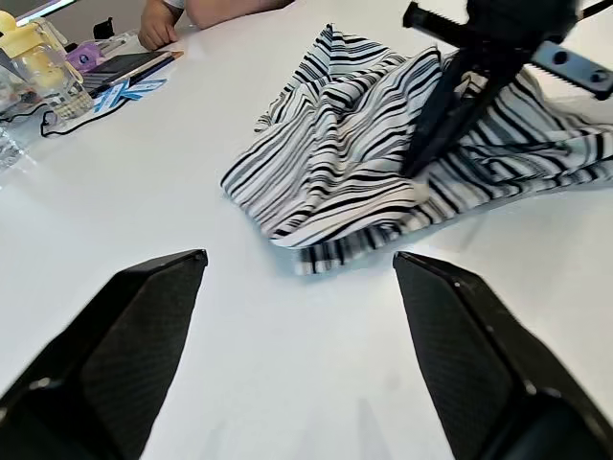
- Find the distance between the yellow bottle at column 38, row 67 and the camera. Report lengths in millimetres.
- 516 millimeters
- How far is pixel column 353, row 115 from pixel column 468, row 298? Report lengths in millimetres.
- 270 millimeters
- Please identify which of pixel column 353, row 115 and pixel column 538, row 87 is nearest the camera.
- pixel column 538, row 87
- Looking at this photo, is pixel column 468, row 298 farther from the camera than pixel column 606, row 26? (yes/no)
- no
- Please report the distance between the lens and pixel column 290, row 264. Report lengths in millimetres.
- 204 millimeters
